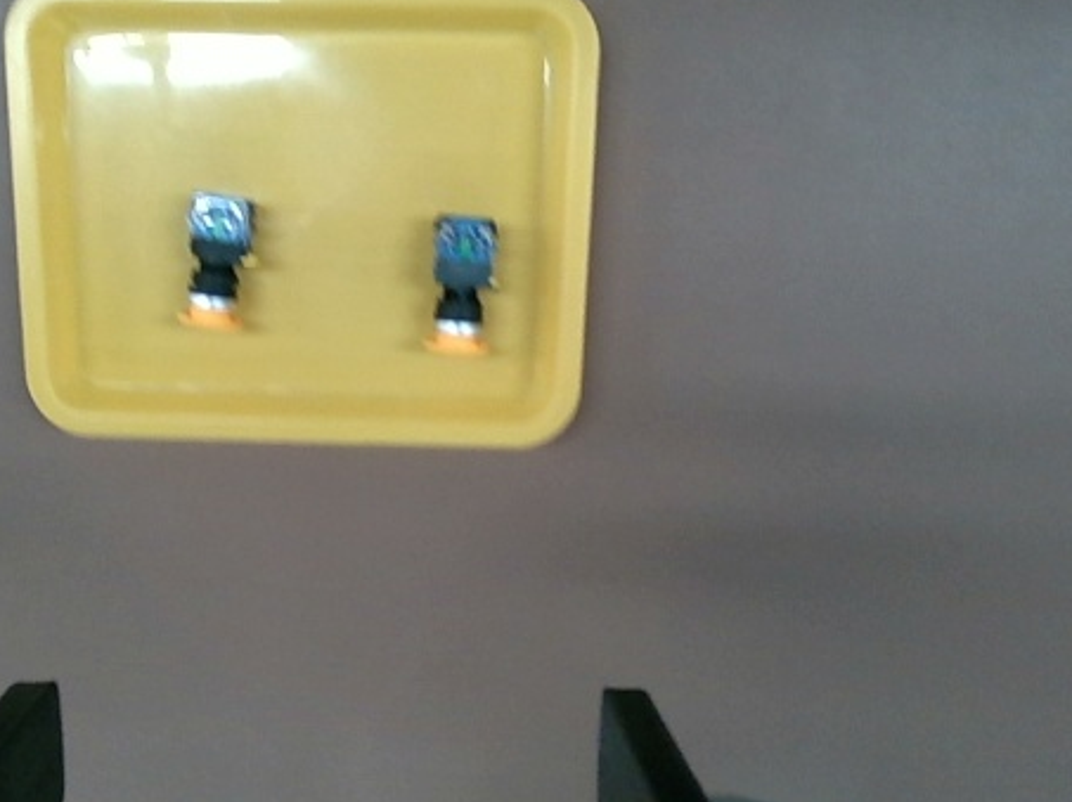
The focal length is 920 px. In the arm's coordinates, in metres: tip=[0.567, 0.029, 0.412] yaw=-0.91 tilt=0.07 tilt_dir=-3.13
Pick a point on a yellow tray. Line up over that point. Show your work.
Yellow tray: at (372, 105)
Where the gripper would land: (407, 355)
Offset right in the picture ≈ -0.019 m
Offset up in the picture ≈ 0.150 m
Picture right, in the arm's axes = (cos(yaw), sin(yaw)) = (cos(-0.91), sin(-0.91)) = (0.614, -0.790)
Picture up, in the arm's axes = (-sin(yaw), cos(yaw)) = (0.790, 0.614)
Move = offset right * picture right + offset up * picture up = -0.019 * (0.614, -0.790) + 0.150 * (0.790, 0.614) = (0.107, 0.107) m
Target = tip + move = (0.567, 0.029) + (0.107, 0.107) = (0.674, 0.136) m
Distance to move = sqrt(0.107^2 + 0.107^2) = 0.151 m
Lined up before the move (within 0.02 m)? 0.151 >= 0.02, so no
